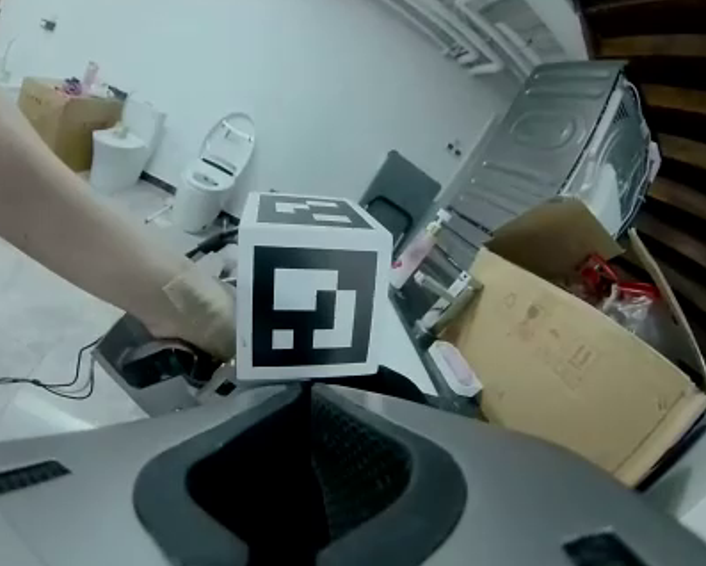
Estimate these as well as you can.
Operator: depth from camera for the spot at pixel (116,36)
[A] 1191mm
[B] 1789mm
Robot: [A] 1191mm
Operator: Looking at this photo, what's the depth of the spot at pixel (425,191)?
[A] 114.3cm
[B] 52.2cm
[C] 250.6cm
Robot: [C] 250.6cm
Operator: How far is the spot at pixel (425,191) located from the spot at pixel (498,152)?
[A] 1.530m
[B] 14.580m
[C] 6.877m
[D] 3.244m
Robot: [A] 1.530m
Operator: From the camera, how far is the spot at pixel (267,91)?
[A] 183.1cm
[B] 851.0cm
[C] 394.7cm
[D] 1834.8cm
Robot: [A] 183.1cm
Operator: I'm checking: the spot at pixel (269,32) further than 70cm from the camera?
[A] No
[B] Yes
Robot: [B] Yes
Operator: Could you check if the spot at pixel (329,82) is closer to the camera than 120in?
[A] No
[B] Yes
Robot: [B] Yes
